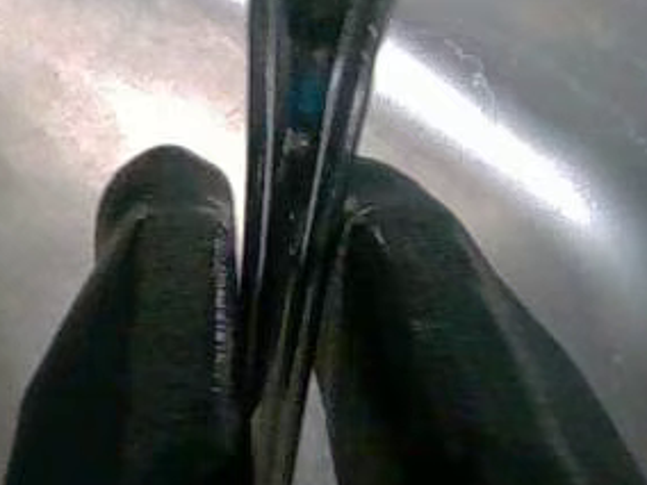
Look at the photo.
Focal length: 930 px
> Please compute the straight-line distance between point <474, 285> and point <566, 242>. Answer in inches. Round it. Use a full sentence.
Taking depth into account, point <474, 285> and point <566, 242> are 14 inches apart.
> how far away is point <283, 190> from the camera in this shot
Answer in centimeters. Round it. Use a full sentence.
Point <283, 190> is at a depth of 8 centimeters.
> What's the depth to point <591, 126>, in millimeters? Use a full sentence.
Point <591, 126> is at a depth of 400 millimeters.
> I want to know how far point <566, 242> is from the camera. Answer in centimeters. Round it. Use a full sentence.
From where the picture was taken, point <566, 242> is about 41 centimeters away.
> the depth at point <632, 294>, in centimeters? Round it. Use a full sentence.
The camera is separated from point <632, 294> by 41 centimeters.
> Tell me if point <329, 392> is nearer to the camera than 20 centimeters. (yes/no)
yes
